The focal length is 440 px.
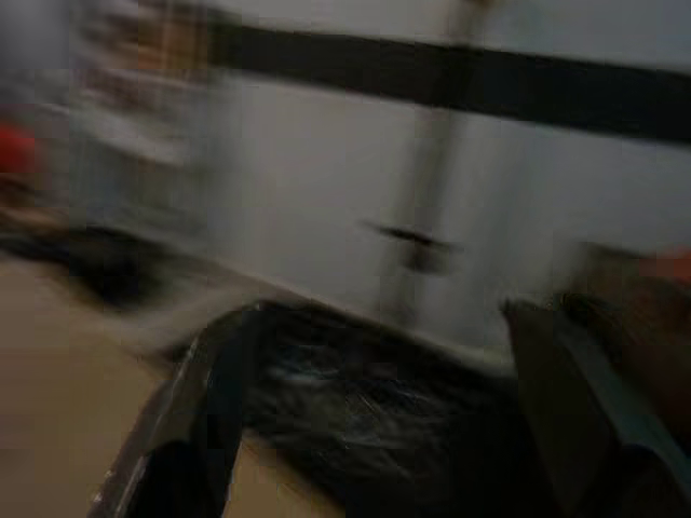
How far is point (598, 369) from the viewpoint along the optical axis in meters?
0.075

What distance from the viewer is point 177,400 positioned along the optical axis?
0.234ft

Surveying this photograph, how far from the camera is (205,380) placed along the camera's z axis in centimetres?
7.4

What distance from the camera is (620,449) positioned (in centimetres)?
6.6

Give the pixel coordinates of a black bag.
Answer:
[367, 416]

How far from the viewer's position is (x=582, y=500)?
0.073 metres

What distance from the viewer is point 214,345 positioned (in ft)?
0.268
